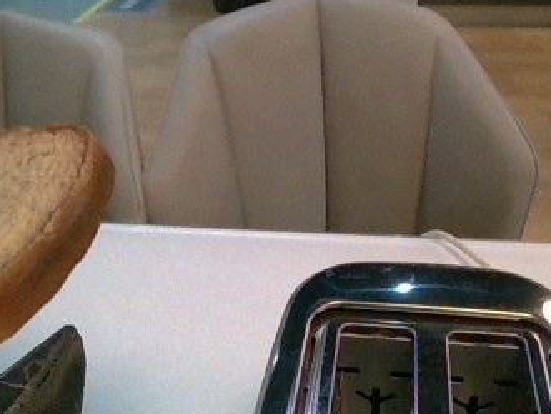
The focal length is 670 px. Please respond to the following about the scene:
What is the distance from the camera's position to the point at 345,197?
3.015ft

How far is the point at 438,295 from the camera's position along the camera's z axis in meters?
0.341

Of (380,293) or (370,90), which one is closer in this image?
(380,293)

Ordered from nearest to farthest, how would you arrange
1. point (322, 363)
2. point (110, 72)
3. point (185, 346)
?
point (322, 363), point (185, 346), point (110, 72)

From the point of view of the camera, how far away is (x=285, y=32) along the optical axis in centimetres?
86.1

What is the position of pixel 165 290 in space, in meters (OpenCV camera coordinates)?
(-0.107, 0.082, 0.657)

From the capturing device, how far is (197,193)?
826mm

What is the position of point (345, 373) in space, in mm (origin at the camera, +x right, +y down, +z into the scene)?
(37, 88, 349)

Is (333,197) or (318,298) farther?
(333,197)

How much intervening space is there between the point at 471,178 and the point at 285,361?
599 millimetres

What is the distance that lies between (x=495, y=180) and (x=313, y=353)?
1.897 feet

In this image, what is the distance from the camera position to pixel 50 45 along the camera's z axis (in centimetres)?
84.7

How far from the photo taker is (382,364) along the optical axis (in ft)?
1.109

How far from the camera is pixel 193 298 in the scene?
64.5 centimetres

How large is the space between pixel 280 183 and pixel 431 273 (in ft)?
1.814

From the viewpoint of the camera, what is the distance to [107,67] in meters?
0.817

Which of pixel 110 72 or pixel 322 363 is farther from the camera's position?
pixel 110 72

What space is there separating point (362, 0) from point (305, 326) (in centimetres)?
63.8

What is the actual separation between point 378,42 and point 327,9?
81 millimetres

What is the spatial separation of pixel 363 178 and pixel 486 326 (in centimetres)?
59.1

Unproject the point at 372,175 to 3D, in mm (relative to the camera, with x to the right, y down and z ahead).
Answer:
(132, -43, 902)

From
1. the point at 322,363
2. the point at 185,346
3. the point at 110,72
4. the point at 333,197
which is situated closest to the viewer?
the point at 322,363

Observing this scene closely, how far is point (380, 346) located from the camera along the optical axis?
331mm
